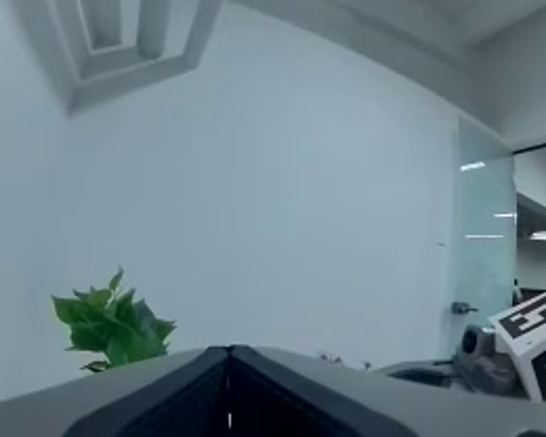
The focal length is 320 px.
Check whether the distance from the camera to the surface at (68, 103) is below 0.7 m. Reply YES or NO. NO
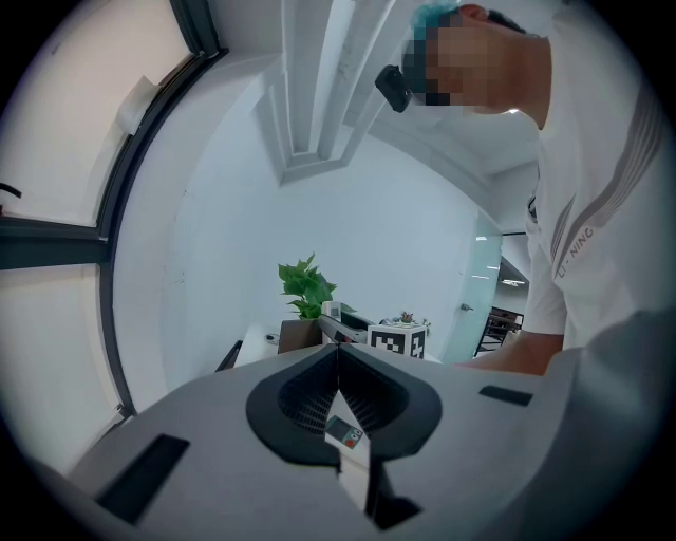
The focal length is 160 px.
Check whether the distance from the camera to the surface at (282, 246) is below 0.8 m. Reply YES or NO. NO
